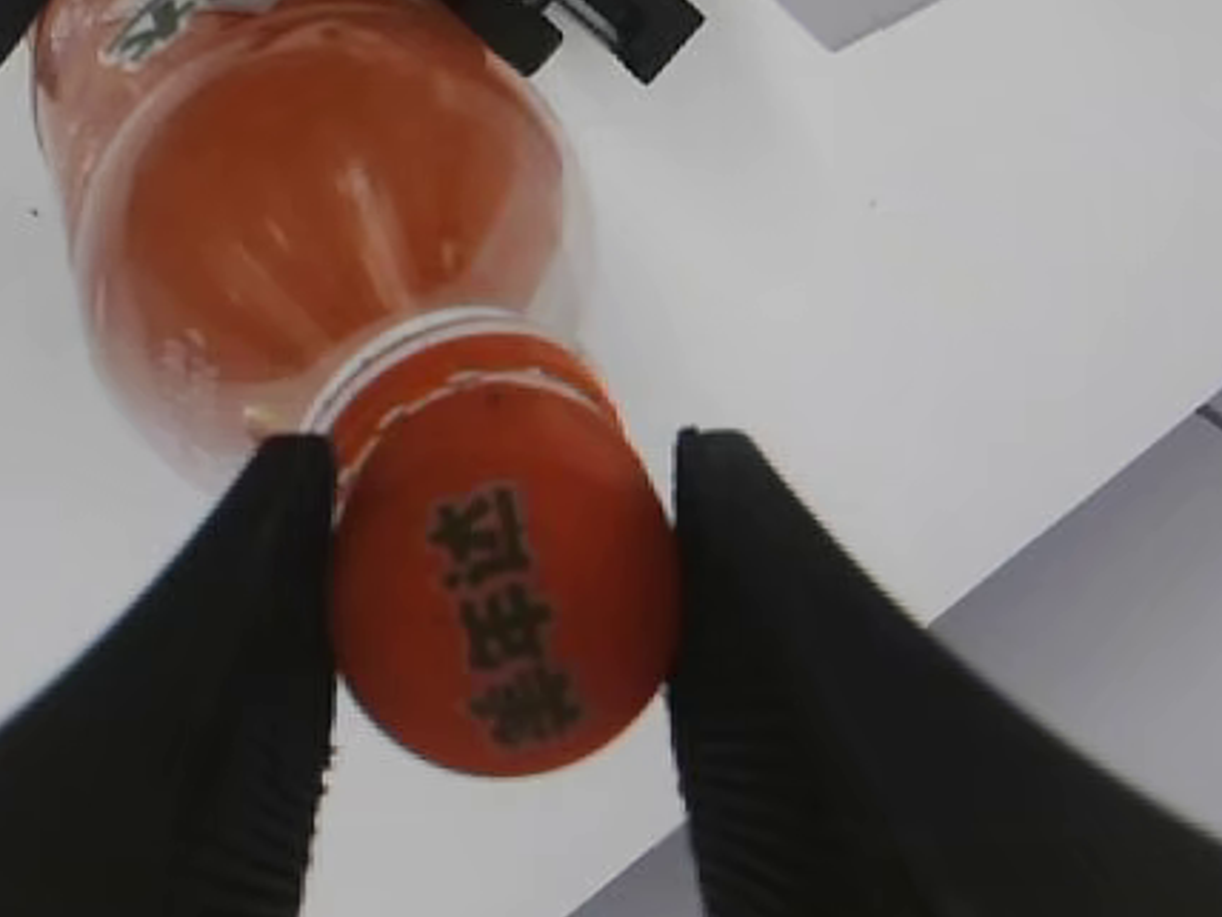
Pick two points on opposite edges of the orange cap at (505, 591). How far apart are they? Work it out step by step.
True size: about 3.7 cm
Opposite edges: (505, 329), (505, 775)
Size in pixels = 775 - 329 = 446 px
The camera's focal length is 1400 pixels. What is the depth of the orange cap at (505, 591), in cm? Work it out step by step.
Distance = focal length * true size / size in pixels = 1400 * 3.7 / 446 = 11.6 cm
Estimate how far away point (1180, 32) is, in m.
0.429
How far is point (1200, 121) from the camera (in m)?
0.447
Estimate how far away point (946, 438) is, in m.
0.470
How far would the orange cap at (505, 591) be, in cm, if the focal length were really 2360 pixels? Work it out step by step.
Distance = focal length * true size / size in pixels = 2360 * 3.7 / 446 = 19.6 cm
